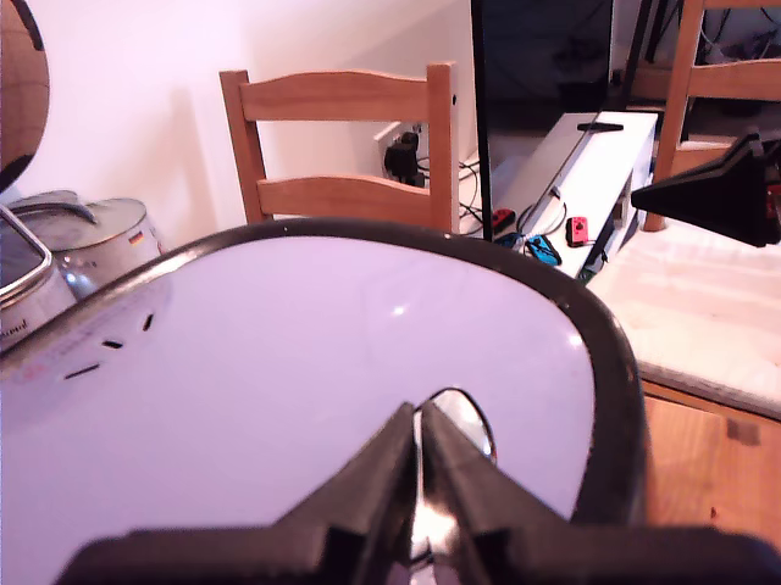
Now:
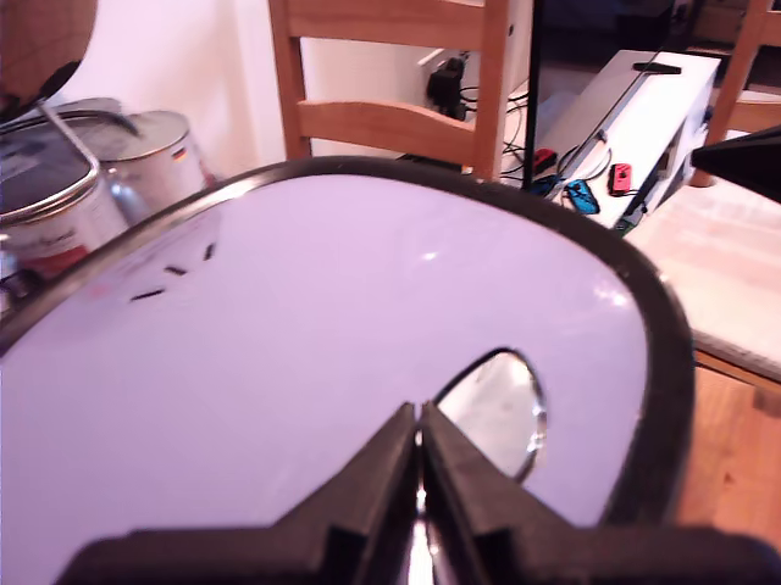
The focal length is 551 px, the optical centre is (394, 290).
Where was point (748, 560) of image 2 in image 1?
on the gripper
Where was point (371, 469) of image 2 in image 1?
on the gripper
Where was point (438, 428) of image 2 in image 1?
on the gripper
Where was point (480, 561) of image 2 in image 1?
on the gripper
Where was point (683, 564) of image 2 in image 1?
on the gripper
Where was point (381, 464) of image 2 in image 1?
on the gripper
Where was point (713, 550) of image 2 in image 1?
on the gripper
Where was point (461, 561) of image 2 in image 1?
on the gripper
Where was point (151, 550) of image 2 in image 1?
on the gripper
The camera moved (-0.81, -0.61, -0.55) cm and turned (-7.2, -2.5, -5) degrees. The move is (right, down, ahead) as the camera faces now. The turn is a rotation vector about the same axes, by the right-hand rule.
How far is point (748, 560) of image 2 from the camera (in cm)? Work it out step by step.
In image 1: it moves with the camera, so can't triangulate
Depth by eye ≈ 5.2 cm
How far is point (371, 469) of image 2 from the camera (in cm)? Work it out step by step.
In image 1: it moves with the camera, so can't triangulate
Depth by eye ≈ 9.7 cm
